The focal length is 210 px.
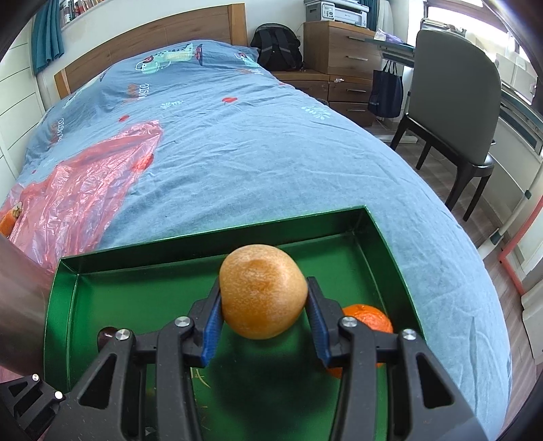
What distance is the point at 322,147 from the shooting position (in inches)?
10.48

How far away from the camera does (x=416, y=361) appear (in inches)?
1.97

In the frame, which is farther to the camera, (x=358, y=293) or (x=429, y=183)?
(x=429, y=183)

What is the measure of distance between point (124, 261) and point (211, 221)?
9.1 cm

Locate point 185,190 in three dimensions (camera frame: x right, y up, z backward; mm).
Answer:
(-90, 42, -222)

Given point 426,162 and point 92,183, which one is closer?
point 92,183

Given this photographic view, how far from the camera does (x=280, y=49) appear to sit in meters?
1.01

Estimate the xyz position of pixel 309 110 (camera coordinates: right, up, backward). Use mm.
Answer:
(95, 253, -392)

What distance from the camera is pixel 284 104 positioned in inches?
16.25

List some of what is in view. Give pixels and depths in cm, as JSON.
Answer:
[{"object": "bedsheet", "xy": [238, 136], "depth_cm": 30.1}]

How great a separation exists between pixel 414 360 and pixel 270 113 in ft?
1.38

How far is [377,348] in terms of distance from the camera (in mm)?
63

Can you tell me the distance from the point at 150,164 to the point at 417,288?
0.36 meters

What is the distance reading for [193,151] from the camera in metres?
0.28

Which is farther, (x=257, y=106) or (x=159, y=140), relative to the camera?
(x=257, y=106)

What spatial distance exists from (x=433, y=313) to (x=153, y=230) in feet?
0.86

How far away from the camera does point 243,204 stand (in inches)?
7.92

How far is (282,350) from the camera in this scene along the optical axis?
121 mm
